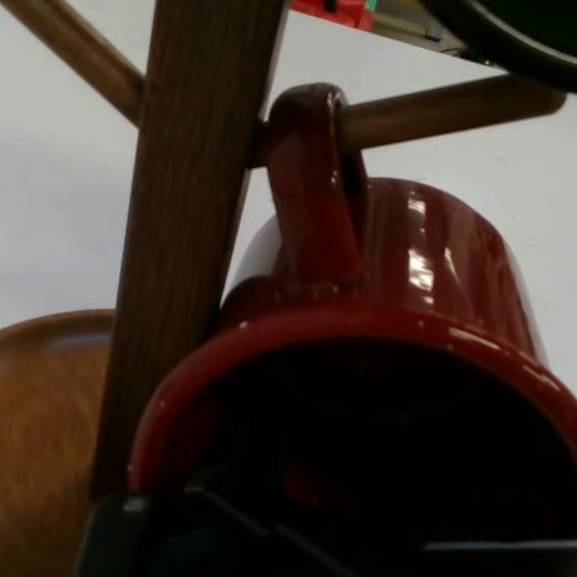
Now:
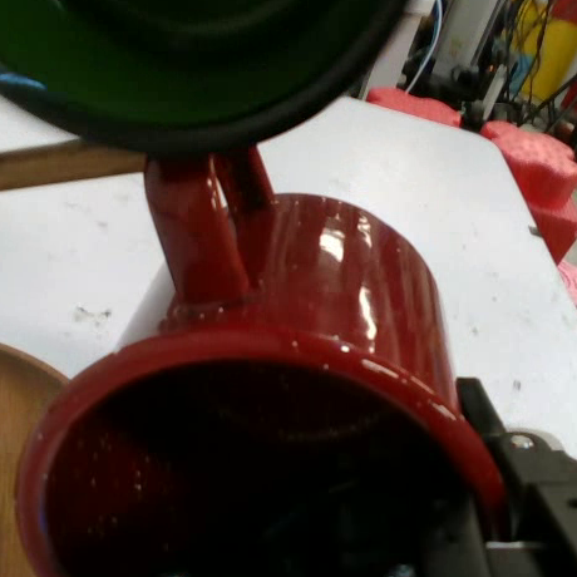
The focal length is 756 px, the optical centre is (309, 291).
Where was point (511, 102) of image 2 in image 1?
out of view
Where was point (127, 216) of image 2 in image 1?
hidden
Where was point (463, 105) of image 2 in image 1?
out of view
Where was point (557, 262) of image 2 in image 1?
out of view
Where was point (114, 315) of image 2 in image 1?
hidden
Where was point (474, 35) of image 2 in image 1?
out of view
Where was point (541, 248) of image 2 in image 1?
out of view
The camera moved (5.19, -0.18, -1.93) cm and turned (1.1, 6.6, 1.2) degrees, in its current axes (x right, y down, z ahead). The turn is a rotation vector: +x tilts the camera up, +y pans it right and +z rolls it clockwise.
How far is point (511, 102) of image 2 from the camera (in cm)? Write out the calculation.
Match in image 1: out of view, so can't triangulate
Depth ≈ 247.4 cm
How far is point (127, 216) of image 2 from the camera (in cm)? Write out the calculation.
Match in image 1: hidden, so can't triangulate
Depth ≈ 46.1 cm
